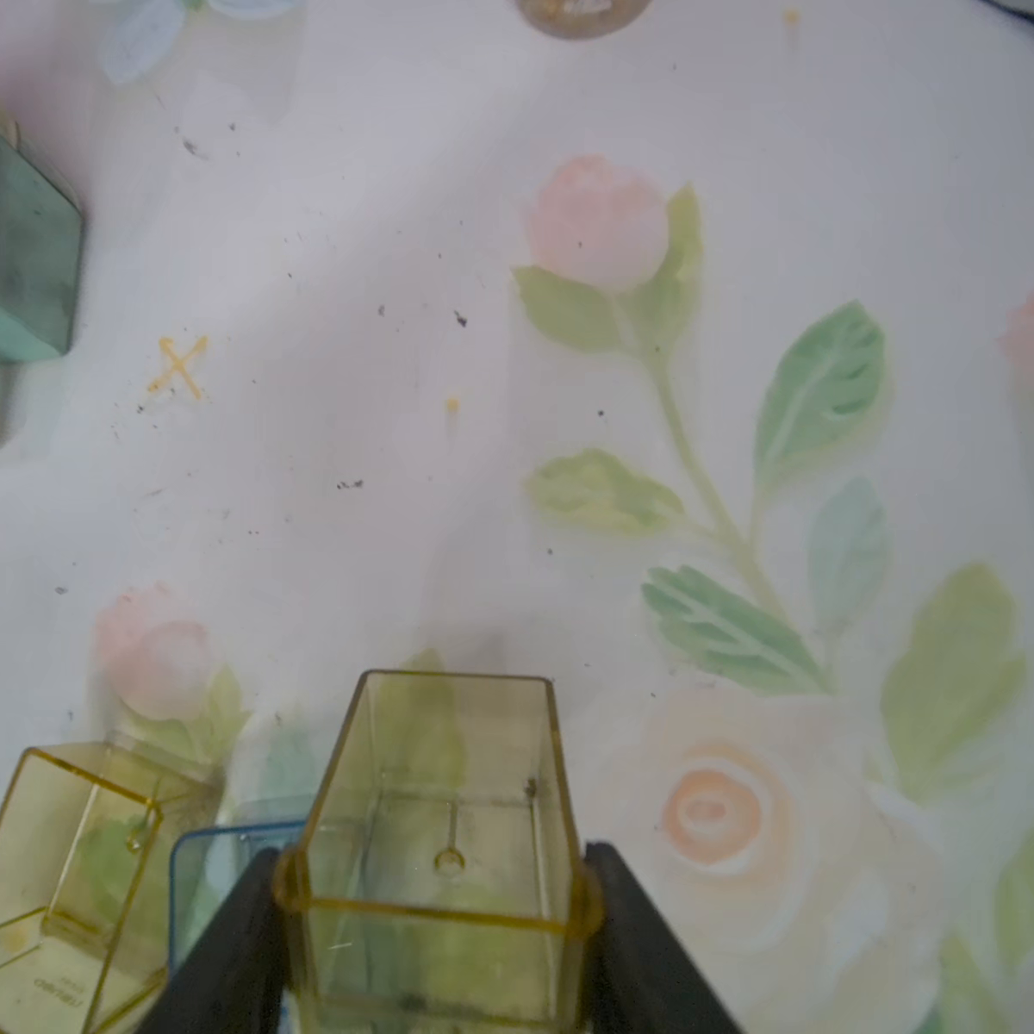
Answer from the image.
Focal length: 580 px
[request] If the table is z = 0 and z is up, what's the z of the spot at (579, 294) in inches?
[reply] 0.0 inches
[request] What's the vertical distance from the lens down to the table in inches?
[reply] 6.6 inches
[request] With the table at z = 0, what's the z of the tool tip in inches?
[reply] 2.6 inches
